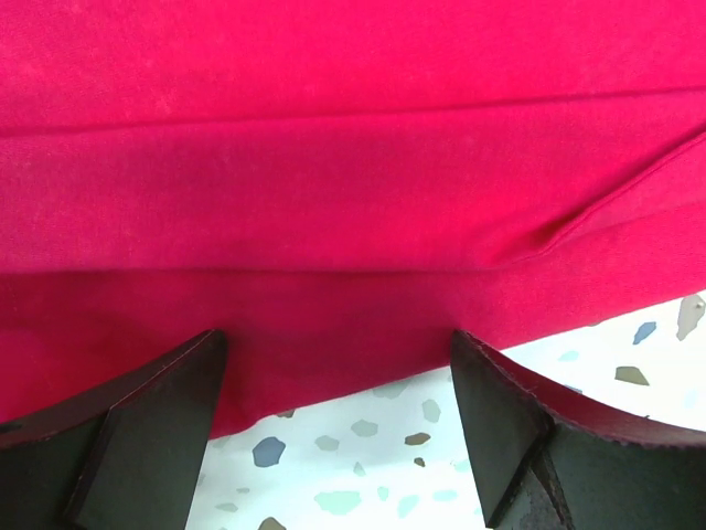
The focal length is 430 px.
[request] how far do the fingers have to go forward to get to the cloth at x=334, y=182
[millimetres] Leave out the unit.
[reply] 27
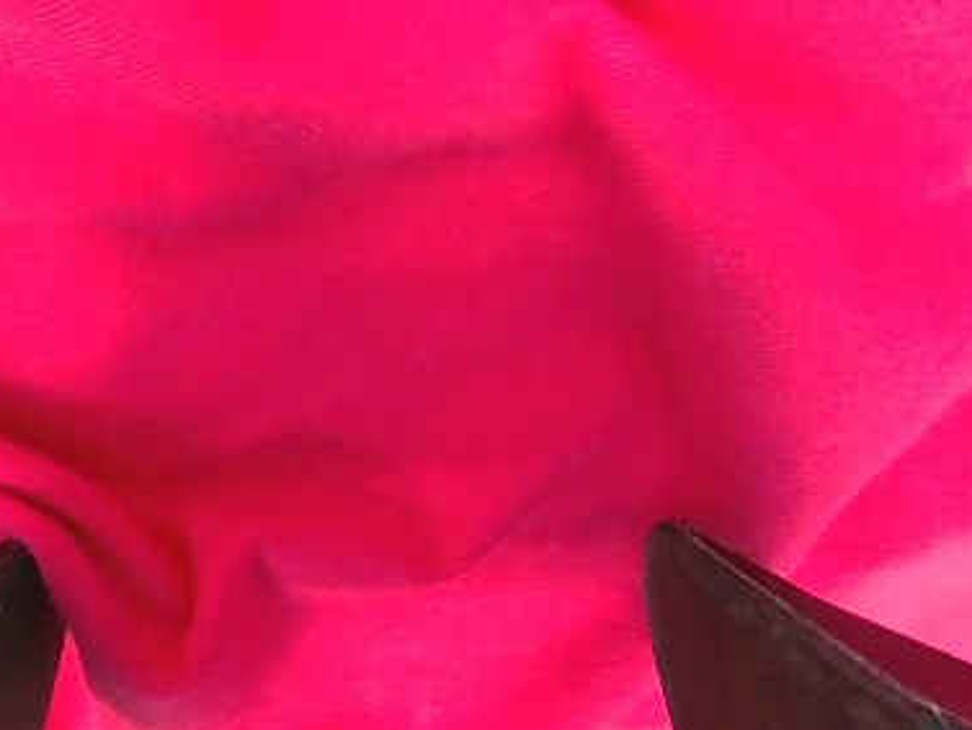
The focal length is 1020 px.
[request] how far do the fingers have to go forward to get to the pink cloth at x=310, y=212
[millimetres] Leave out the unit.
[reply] 16
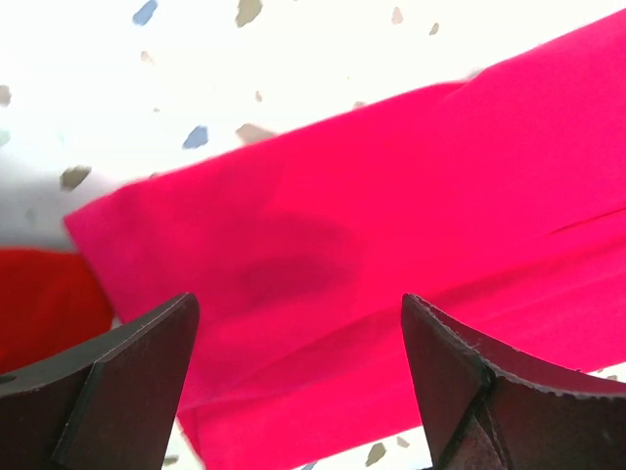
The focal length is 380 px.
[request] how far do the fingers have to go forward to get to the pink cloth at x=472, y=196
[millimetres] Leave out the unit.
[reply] 76
